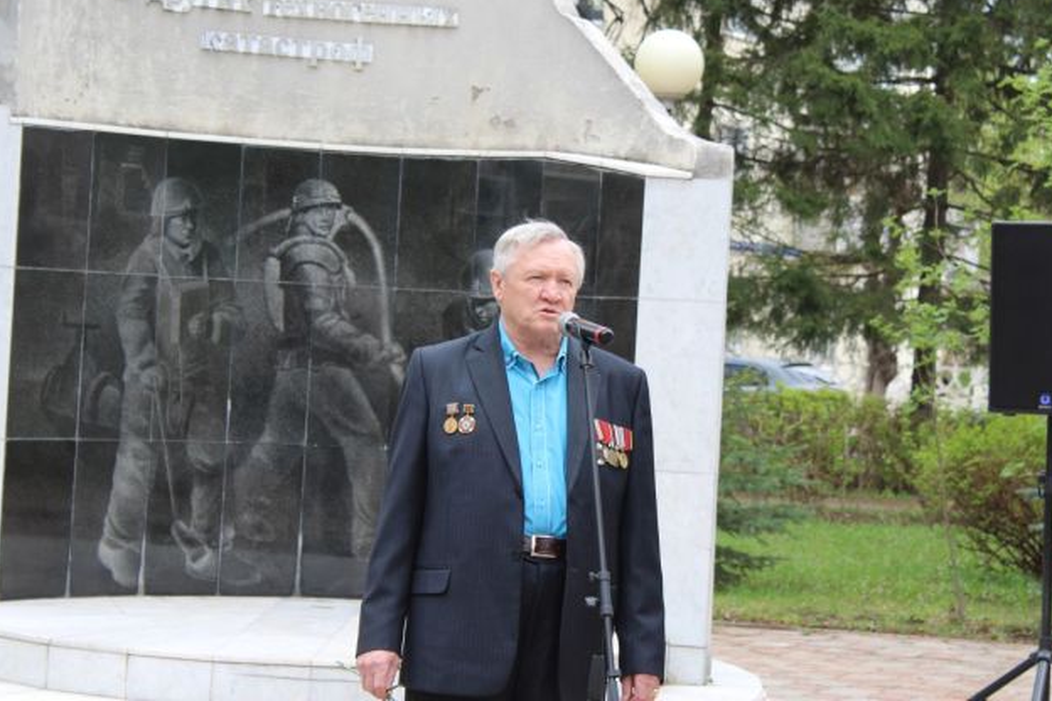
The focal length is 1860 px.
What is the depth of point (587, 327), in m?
4.219
